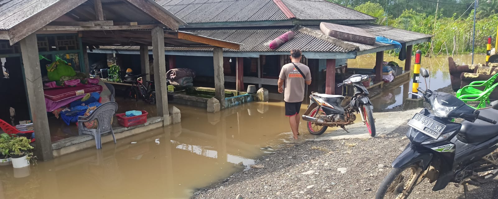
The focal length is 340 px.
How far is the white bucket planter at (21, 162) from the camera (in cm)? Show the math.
Opposite edges: (11, 163), (29, 160)
True size ≈ 31.9 cm
Size in the image = sqrt((29 - 11)^2 + (163 - 160)^2) = 18 px
Distance = focal length * true size / size in the image = 340 * 31.9 / 18 = 602.6 cm
